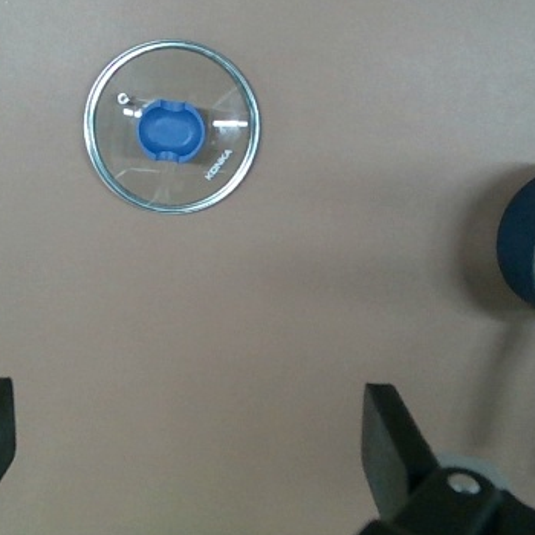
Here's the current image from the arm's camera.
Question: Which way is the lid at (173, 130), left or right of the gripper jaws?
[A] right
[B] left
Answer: [B] left

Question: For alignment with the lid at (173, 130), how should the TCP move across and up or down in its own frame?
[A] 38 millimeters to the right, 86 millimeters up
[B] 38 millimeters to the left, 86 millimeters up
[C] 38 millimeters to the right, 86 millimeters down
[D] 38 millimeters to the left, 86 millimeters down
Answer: [B] 38 millimeters to the left, 86 millimeters up

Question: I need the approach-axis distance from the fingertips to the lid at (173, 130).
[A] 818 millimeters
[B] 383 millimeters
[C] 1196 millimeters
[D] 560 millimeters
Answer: [B] 383 millimeters

